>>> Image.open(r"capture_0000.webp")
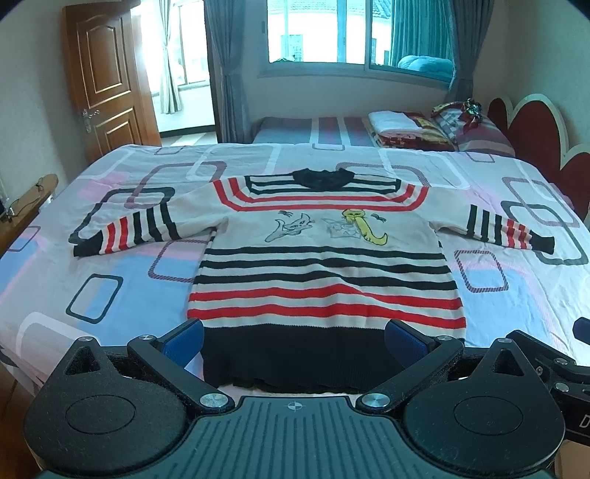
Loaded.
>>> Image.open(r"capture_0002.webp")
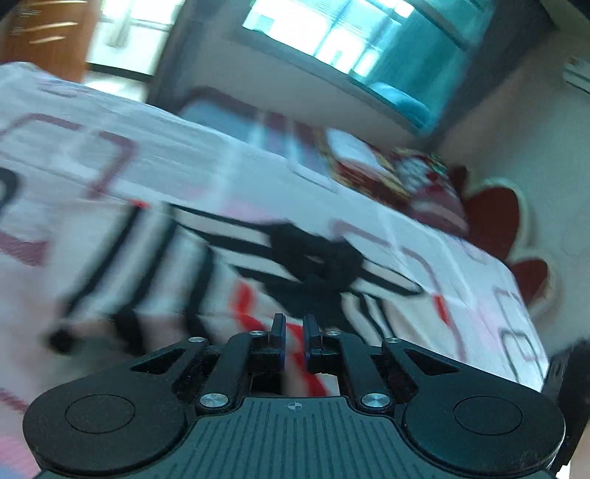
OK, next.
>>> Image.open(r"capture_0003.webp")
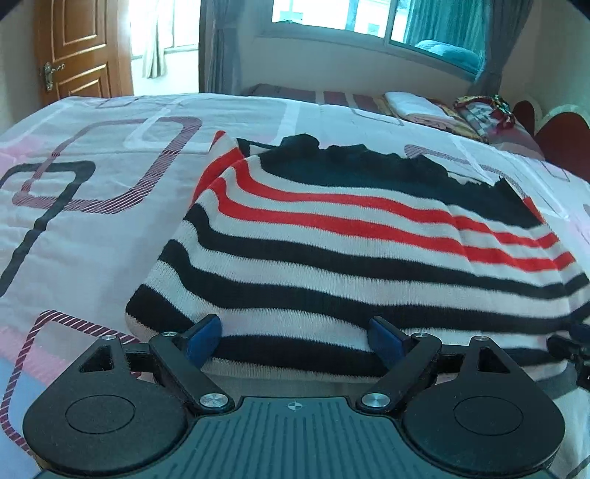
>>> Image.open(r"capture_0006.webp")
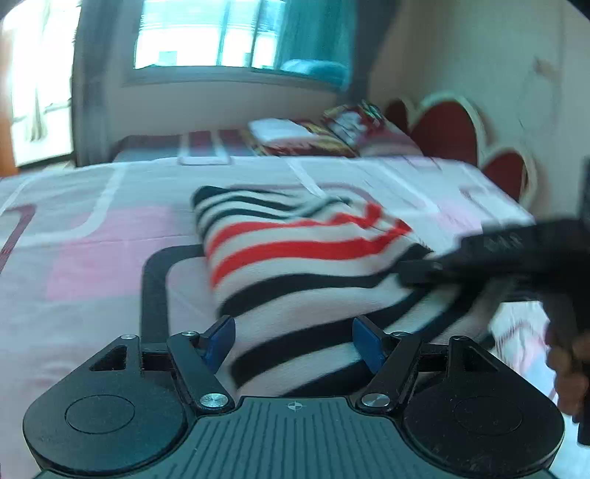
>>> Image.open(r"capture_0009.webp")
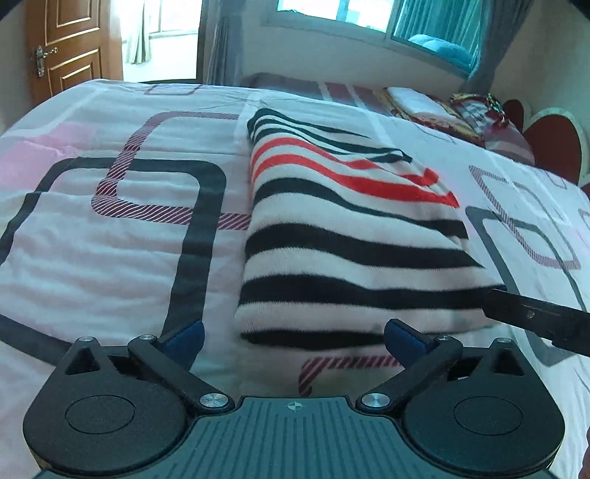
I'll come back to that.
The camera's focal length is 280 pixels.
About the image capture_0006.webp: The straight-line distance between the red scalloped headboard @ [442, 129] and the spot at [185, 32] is 1943 millimeters.
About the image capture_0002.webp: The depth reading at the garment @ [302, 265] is 300 millimeters.
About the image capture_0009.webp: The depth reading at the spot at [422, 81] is 1589 millimeters.
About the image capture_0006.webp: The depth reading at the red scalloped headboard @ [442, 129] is 1546 millimeters.
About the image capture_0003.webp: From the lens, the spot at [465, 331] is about 145 millimeters away.
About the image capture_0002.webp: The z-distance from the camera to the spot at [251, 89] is 1524 millimeters.
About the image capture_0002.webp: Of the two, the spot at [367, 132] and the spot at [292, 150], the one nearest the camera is the spot at [292, 150].
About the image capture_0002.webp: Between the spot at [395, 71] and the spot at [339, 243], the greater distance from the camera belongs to the spot at [395, 71].
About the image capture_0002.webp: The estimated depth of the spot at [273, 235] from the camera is 310 millimeters.
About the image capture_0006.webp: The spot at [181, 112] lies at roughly 1492 millimeters from the camera.
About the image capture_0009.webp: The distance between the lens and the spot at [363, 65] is 1507 millimeters.
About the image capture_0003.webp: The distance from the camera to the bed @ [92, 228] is 200 millimeters.
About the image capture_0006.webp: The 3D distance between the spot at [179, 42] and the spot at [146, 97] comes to 527 millimeters.
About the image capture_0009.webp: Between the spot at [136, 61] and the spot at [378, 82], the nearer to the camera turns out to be the spot at [378, 82].
